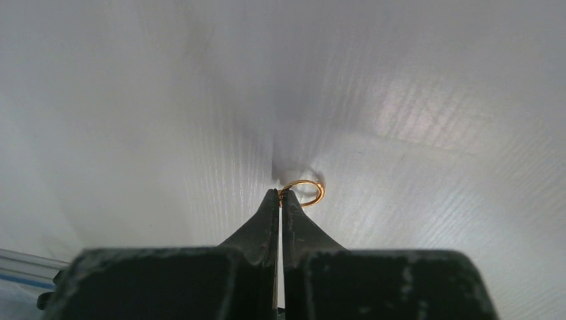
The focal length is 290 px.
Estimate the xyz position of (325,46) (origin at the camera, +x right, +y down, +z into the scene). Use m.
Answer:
(0.015, -0.044, 0.108)

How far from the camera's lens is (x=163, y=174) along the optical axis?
0.17 m

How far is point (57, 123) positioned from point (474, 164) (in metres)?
0.22

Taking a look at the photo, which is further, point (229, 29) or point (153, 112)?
point (153, 112)

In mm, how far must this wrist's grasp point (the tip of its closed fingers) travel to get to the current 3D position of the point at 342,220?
46

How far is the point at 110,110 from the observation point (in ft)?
0.47

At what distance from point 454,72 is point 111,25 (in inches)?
5.39

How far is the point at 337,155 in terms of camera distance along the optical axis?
141 millimetres

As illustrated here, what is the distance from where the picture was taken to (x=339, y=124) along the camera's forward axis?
5.09 inches

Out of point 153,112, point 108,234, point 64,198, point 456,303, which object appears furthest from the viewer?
point 108,234

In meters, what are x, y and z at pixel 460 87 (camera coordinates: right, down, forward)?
(0.068, -0.029, 0.110)

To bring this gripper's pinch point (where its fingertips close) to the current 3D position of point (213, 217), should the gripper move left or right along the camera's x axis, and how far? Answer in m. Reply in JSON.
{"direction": "left", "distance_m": 0.046}

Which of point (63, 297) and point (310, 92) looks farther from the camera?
point (310, 92)

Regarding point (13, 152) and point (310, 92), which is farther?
point (13, 152)

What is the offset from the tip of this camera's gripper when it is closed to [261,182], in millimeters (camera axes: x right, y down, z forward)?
(-11, -6, 12)

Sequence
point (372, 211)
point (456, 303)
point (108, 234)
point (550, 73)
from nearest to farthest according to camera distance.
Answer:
point (456, 303), point (550, 73), point (372, 211), point (108, 234)

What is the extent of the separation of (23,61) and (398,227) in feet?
0.69

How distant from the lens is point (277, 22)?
0.10m

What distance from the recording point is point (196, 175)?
16.7 centimetres

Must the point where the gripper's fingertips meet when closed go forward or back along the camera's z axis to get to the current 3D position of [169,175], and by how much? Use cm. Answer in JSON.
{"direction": "forward", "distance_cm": 2.1}

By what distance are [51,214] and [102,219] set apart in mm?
44

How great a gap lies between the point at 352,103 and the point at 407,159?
0.04 m

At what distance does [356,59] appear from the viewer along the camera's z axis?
110mm

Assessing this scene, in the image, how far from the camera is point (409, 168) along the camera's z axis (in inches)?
5.48

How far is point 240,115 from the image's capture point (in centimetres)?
13.5

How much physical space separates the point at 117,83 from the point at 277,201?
0.305 feet

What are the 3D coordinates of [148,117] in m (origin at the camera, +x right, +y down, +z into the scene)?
(-0.068, -0.022, 0.144)
